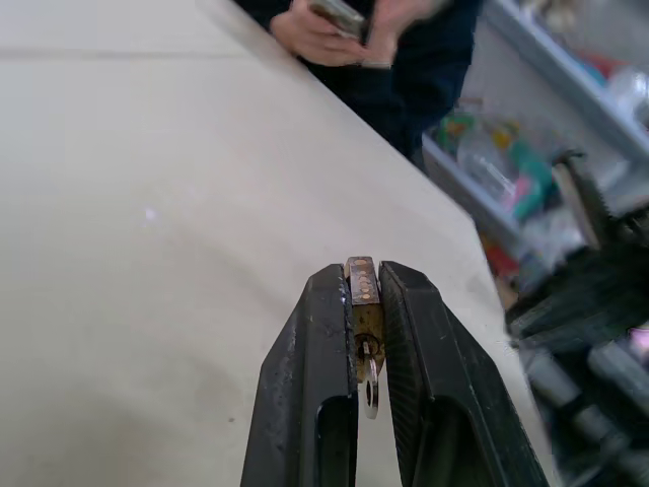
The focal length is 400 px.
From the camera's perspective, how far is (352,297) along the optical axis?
9.0cm

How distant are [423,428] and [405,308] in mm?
21

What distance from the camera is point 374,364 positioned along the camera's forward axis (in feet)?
0.289

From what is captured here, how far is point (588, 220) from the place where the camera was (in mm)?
158

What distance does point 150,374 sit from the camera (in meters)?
0.116

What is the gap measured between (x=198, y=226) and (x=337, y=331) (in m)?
0.130

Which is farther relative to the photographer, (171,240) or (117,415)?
(171,240)

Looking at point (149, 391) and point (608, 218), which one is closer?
point (149, 391)

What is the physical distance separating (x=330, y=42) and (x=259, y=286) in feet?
1.312

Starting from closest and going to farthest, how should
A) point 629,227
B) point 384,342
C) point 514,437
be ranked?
1. point 514,437
2. point 384,342
3. point 629,227

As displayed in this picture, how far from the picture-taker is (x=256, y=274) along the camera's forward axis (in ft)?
0.607

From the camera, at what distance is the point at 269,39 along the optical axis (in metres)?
0.548

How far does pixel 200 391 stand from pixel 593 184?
18.0cm

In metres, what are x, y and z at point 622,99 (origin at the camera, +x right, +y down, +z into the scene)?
(0.836, -0.404, 1.092)

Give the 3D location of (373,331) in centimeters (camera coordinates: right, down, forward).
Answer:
(1.1, 1.9, 8.8)

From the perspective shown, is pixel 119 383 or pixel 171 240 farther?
pixel 171 240

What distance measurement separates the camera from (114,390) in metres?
0.106

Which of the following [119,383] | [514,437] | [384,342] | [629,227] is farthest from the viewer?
[629,227]

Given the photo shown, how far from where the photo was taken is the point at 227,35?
0.421 metres

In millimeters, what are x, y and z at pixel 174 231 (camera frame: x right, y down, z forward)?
(-63, -5, 170)

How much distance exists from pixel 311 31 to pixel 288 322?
491mm

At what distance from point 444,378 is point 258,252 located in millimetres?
147

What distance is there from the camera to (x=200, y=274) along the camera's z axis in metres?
0.162
